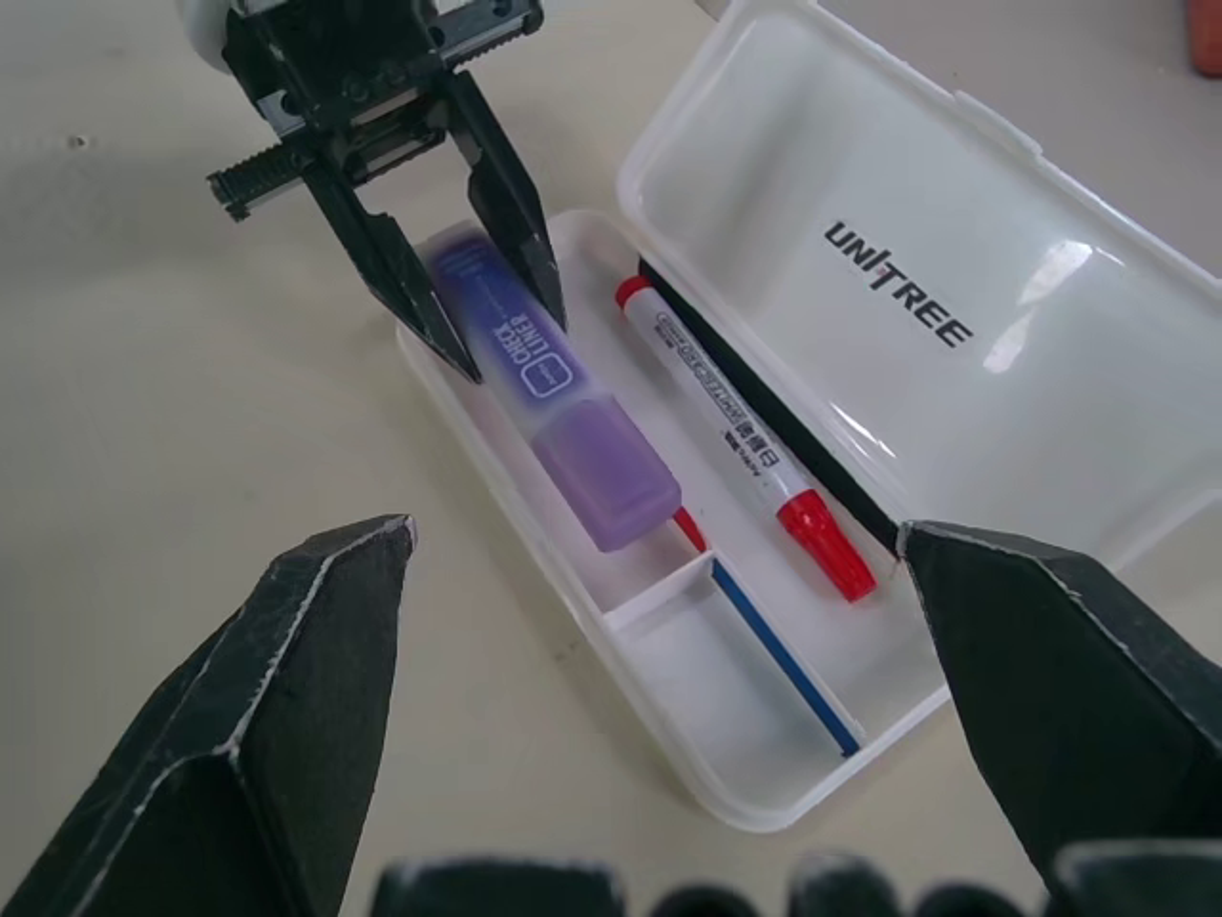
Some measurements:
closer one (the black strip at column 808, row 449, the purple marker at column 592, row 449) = the purple marker
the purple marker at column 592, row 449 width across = 2.3 cm
